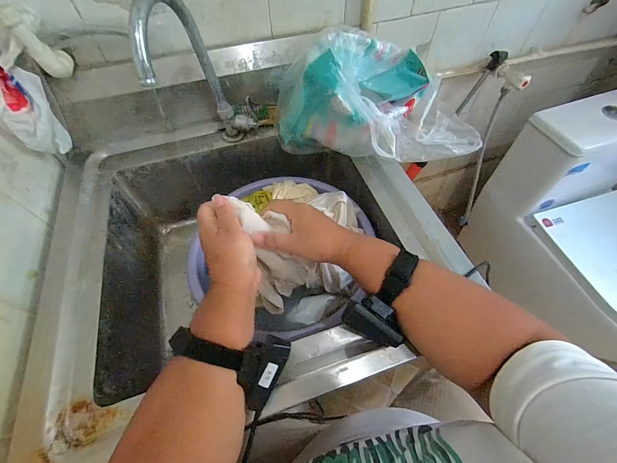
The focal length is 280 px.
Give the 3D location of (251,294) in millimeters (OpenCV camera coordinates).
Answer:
(-67, 74, 326)

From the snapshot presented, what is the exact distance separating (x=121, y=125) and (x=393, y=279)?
0.570 m

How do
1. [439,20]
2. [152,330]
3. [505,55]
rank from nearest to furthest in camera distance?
[152,330], [439,20], [505,55]

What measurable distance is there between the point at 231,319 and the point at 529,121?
893 millimetres

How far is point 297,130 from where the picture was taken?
52.0 cm

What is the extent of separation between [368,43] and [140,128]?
45.6 centimetres

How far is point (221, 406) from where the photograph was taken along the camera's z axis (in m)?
0.262

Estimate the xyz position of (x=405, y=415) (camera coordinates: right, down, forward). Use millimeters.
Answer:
(152, 289, 437)

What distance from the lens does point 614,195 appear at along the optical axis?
81.8cm

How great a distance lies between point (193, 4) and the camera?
462 mm

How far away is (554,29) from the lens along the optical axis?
0.711 metres

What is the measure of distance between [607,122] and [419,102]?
1.803 ft

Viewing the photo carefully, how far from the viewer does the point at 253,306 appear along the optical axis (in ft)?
1.080

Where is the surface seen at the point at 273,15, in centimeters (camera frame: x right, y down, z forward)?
(-6.4, -39.7, 51.2)

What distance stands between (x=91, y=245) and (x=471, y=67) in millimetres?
925

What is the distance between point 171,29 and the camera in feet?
1.557

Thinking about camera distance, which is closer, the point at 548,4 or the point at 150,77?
the point at 150,77

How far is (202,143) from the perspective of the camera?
0.556 metres

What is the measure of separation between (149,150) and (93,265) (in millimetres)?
231

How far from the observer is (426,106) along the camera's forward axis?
50.8 cm

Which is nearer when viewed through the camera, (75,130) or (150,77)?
(150,77)

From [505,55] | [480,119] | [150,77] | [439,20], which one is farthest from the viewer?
[480,119]

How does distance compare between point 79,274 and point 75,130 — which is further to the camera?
point 75,130
